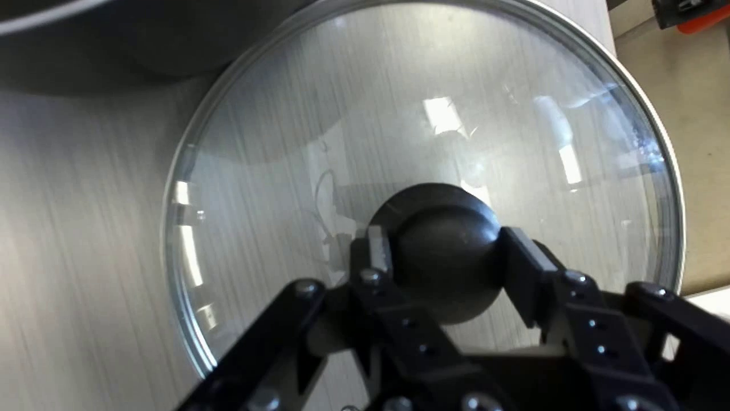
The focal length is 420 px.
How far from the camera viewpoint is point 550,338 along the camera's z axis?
0.399 feet

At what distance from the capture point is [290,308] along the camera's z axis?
4.28 inches

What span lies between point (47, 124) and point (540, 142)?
0.24 m

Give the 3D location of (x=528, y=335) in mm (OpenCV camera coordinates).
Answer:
(83, 66, 214)

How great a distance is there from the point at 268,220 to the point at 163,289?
0.06 meters

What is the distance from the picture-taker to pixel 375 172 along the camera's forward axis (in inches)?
8.10

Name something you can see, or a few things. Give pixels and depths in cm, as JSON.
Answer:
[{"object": "black knob", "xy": [442, 229], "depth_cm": 15.1}]

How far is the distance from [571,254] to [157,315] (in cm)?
20.8

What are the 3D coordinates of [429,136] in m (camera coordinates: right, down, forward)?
(0.031, -0.035, 0.205)

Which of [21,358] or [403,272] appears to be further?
[21,358]

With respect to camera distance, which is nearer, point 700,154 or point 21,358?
point 21,358

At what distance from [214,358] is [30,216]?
0.11 m

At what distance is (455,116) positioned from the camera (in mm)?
205

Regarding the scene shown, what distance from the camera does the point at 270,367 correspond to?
0.289 ft

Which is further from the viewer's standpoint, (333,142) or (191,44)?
(333,142)

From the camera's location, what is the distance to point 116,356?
0.683 feet

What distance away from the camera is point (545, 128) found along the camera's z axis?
0.20 metres

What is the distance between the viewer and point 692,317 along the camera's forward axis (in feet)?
0.35
